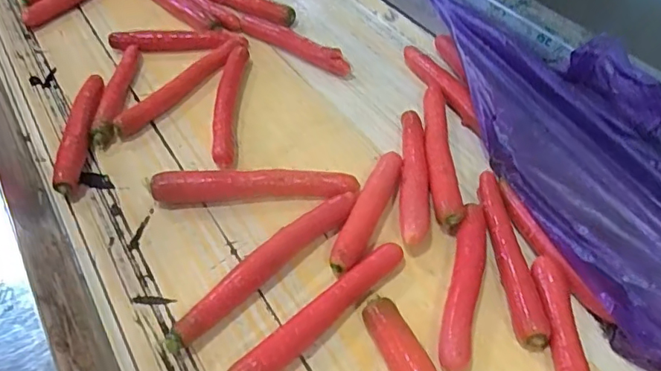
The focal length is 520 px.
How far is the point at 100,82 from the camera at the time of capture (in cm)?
82.7

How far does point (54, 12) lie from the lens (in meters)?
1.042

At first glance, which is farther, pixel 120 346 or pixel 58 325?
pixel 120 346

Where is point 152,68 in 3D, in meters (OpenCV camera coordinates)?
(-0.300, -0.198, 0.887)

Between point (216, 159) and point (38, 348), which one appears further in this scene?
point (216, 159)

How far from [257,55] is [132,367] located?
1.856ft

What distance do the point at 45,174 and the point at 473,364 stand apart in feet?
1.994

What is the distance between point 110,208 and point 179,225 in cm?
9.4

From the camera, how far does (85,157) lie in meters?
0.741

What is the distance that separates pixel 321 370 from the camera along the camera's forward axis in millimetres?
527

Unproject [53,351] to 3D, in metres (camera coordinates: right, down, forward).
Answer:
(-0.230, 0.138, 0.433)

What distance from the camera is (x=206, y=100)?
857 millimetres

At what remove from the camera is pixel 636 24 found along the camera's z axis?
167.9 centimetres

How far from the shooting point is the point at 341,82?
85.1cm

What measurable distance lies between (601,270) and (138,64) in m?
0.755

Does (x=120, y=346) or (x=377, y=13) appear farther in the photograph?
(x=377, y=13)

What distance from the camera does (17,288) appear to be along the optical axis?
46.7 centimetres

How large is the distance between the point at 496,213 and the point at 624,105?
0.209 meters

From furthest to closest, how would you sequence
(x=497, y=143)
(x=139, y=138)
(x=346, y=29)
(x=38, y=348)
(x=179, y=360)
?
1. (x=346, y=29)
2. (x=139, y=138)
3. (x=497, y=143)
4. (x=179, y=360)
5. (x=38, y=348)

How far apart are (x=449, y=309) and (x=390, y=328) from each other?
0.228 ft

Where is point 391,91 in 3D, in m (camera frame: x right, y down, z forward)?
(0.095, -0.144, 0.805)

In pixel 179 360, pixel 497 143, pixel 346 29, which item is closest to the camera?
pixel 179 360

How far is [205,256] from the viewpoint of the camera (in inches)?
24.59
